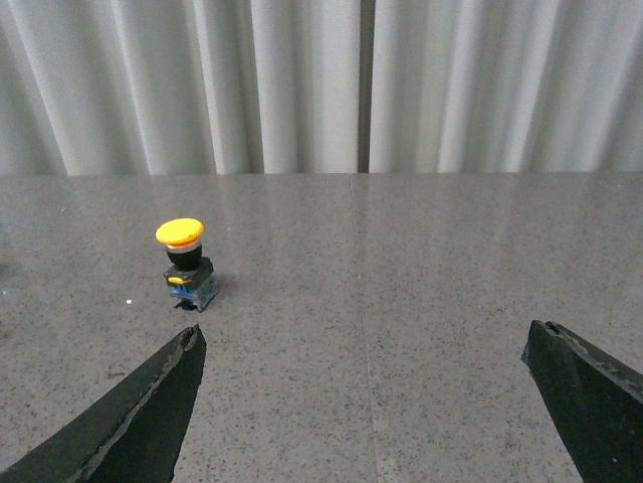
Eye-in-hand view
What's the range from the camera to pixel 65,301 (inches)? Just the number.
14.8

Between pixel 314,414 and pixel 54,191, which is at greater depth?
pixel 54,191

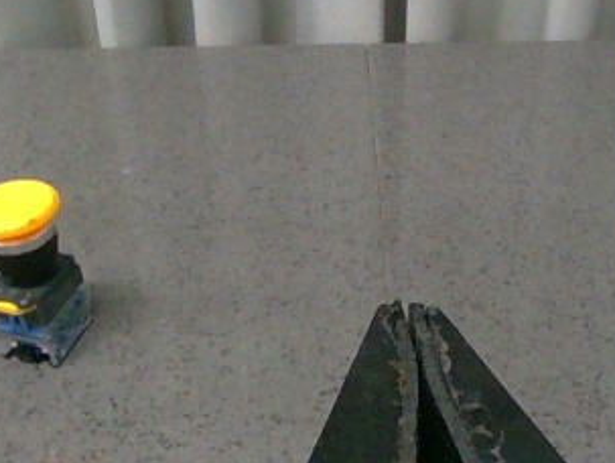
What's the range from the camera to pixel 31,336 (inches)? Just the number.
14.0

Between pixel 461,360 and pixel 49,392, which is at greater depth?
pixel 49,392

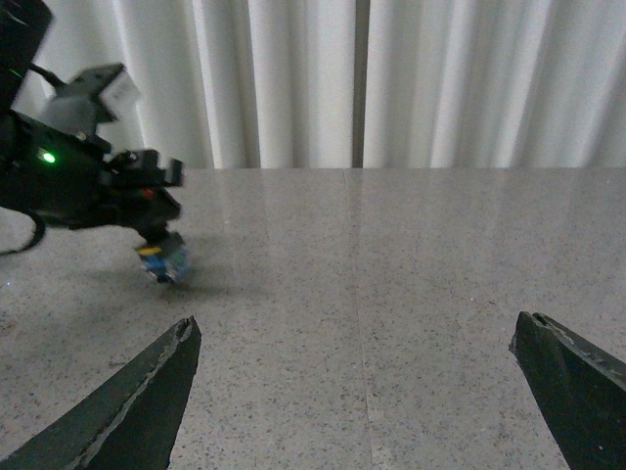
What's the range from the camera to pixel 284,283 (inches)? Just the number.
15.1

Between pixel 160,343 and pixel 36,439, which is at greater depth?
pixel 160,343

